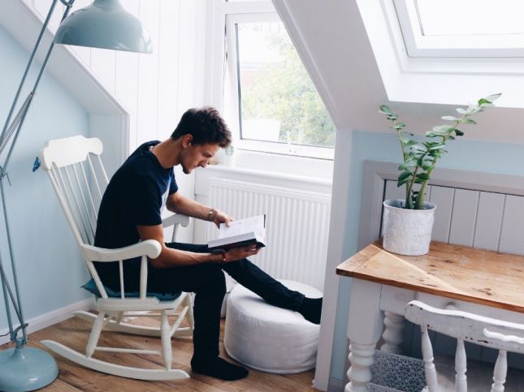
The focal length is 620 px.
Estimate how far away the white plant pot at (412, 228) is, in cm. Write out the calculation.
Edges: (402, 199), (402, 255)
Physical span ≈ 19.4 cm
Apparent span = 255 - 199 = 56 px
Distance = focal length · physical span / apparent span = 620 · 19.4 / 56 = 214.8 cm
